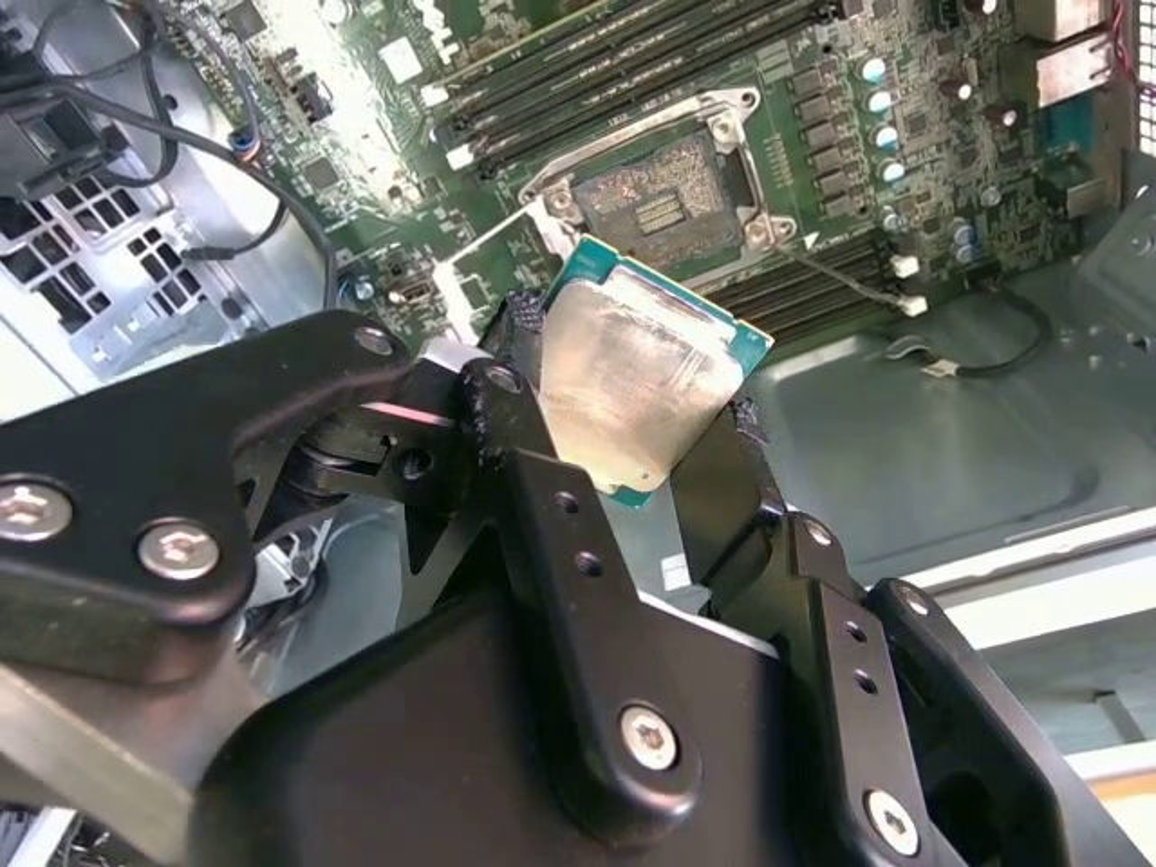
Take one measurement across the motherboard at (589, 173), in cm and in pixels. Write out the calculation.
True size ≈ 32.5 cm
Edge pixels: (275, 173), (1097, 173)
Apparent size = 1097 - 275 = 822 px
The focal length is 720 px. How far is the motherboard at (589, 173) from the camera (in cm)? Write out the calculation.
Distance = focal length × true size / apparent size = 720 × 32.5 / 822 = 28.5 cm
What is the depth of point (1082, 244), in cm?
29.7
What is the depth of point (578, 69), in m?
0.27
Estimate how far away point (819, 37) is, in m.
0.26
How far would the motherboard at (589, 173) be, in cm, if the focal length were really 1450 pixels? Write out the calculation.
Distance = focal length × true size / apparent size = 1450 × 32.5 / 822 = 57.3 cm
